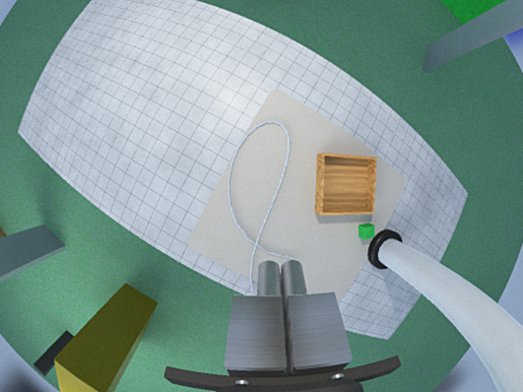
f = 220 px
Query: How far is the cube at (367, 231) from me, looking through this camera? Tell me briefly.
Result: 39 cm.
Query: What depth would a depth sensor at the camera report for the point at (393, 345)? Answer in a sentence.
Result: It's roughly 143 cm from the lens.
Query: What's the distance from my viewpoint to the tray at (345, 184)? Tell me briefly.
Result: 40 cm or so.
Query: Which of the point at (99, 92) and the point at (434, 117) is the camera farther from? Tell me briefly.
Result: The point at (434, 117).
